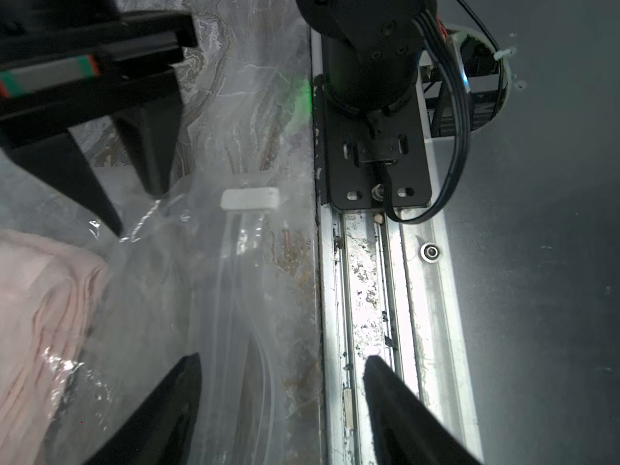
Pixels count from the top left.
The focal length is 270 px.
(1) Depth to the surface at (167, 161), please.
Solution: 138 millimeters.
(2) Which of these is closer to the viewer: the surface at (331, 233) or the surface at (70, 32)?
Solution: The surface at (70, 32).
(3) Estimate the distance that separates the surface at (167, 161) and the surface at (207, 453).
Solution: 179 millimeters.
